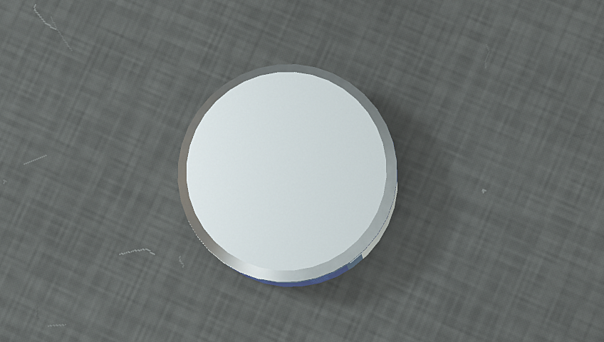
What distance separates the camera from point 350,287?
59.3 centimetres

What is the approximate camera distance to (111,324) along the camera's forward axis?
1.960 feet

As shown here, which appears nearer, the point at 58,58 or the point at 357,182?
the point at 357,182

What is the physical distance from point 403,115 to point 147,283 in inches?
4.91

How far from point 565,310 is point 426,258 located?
0.059 meters

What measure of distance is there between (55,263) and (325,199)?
0.391ft

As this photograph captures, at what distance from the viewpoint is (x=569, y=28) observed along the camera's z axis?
1.975 ft

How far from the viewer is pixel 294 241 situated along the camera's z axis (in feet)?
1.843

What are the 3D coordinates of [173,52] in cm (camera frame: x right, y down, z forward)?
(-5.3, -4.9, 61.2)

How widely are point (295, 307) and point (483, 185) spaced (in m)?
0.090

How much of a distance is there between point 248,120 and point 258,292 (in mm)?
73

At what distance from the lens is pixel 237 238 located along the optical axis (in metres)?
0.563

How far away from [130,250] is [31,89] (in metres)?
0.080

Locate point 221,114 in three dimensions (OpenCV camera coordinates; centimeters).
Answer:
(-3.1, -2.2, 57.1)

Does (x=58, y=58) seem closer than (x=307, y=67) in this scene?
No

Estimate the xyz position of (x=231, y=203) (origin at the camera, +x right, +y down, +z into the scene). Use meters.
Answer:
(-0.027, 0.012, 0.566)

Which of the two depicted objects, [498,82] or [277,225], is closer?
[277,225]

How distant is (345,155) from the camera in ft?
1.854

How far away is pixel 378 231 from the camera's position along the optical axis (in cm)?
56.4

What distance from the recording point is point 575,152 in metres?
0.594

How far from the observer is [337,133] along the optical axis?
56.7cm
